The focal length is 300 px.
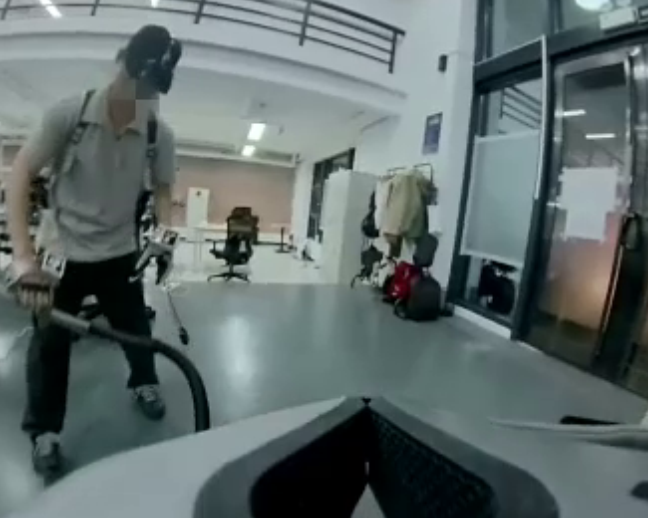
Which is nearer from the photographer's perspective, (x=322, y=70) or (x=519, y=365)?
(x=519, y=365)

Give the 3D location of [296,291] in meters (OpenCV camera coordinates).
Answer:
(-0.335, 0.392, 3.581)

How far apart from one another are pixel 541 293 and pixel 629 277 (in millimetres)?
766

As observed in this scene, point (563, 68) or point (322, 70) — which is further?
point (322, 70)

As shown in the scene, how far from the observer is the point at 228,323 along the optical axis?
2406 mm

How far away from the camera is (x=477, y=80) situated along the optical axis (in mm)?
2758

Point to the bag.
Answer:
[603,433]

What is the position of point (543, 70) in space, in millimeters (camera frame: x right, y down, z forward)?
(1903, -1695, 1974)

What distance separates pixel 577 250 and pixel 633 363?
952mm

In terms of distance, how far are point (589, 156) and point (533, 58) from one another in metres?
1.136

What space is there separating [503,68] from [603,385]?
3.018 m

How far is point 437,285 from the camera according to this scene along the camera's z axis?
2.824m

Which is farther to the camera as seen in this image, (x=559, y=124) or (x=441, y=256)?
(x=441, y=256)

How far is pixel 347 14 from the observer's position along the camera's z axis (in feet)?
11.241

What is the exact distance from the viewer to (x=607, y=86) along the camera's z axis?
150.1 cm

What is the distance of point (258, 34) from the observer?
10.619 feet

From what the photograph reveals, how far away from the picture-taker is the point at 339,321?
8.770ft

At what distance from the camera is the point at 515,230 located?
2457 millimetres
